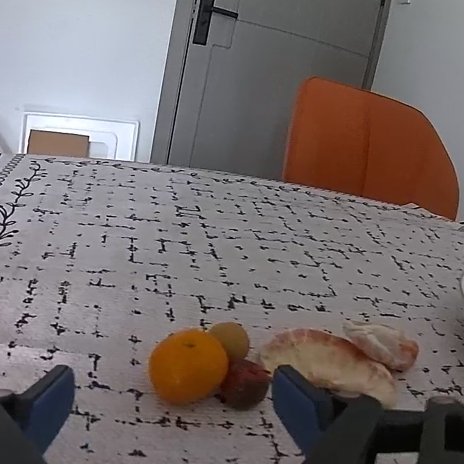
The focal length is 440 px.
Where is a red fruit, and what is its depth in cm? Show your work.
Pixel: (246, 384)
Opposite edges: (234, 408), (255, 364)
Span in pixels = sqrt((255 - 234)**2 + (408 - 364)**2) = 49 px
Physical span ~ 2.5 cm
Depth = focal length * physical span / span in pixels = 440 * 2.5 / 49 = 22.4 cm
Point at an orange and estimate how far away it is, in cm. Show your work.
Pixel: (187, 365)
Opposite edges: (152, 383), (222, 348)
Span in pixels = sqrt((222 - 152)**2 + (383 - 348)**2) = 78 px
Physical span ~ 3.7 cm
Depth = focal length * physical span / span in pixels = 440 * 3.7 / 78 = 20.9 cm
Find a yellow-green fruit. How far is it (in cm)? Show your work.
Pixel: (236, 344)
Opposite edges: (220, 323), (246, 356)
Span in pixels = sqrt((246 - 220)**2 + (356 - 323)**2) = 42 px
Physical span ~ 2.3 cm
Depth = focal length * physical span / span in pixels = 440 * 2.3 / 42 = 24.1 cm
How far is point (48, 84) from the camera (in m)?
1.535
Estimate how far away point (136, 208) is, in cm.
40.2
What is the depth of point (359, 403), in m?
0.094
